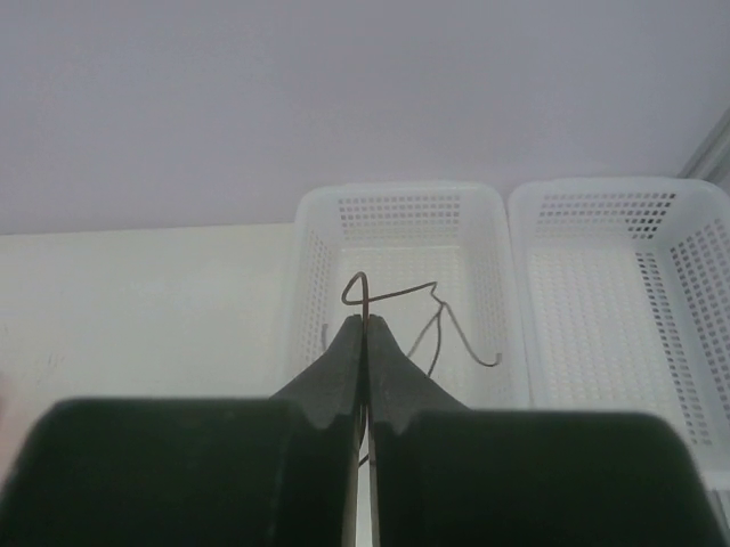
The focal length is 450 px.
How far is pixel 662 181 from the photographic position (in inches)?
22.27

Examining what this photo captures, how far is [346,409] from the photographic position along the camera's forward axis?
77 millimetres

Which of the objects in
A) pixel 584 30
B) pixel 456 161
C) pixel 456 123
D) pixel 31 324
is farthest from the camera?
pixel 31 324

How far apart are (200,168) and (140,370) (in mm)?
299

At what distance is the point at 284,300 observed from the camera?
0.529 m

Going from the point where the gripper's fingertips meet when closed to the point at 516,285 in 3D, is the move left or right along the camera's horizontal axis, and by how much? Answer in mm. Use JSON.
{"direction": "right", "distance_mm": 172}

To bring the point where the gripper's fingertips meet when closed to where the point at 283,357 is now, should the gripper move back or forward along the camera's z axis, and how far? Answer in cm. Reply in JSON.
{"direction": "forward", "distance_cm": 34.5}

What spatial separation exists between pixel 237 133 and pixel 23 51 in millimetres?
227

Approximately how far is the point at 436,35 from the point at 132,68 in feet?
1.059

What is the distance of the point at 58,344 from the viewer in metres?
0.666

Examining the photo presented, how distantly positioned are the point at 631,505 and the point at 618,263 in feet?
2.243

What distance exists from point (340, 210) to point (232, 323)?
228mm

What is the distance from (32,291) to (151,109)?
0.417 meters

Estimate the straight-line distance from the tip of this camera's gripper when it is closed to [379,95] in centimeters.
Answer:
40.7

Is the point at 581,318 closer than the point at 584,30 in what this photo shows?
No

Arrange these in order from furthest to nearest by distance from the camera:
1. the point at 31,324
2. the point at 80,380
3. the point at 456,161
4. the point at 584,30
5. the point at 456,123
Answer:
the point at 31,324
the point at 80,380
the point at 456,161
the point at 456,123
the point at 584,30

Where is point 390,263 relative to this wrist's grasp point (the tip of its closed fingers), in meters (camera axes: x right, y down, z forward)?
(0.037, -0.031, 0.507)

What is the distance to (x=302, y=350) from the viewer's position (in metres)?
0.529

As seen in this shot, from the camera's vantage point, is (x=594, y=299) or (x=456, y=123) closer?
(x=456, y=123)

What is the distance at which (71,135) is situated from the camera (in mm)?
572

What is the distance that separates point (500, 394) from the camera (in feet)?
1.618

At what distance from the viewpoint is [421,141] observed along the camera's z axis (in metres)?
0.554

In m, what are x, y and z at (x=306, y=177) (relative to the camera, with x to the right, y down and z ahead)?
(-0.084, -0.134, 0.624)

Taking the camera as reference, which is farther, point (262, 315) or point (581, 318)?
point (262, 315)

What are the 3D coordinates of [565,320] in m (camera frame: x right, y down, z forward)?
(0.262, 0.063, 0.586)

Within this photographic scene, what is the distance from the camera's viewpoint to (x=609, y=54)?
44.1cm

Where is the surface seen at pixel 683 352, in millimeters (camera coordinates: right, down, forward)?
(398, 101, 552)
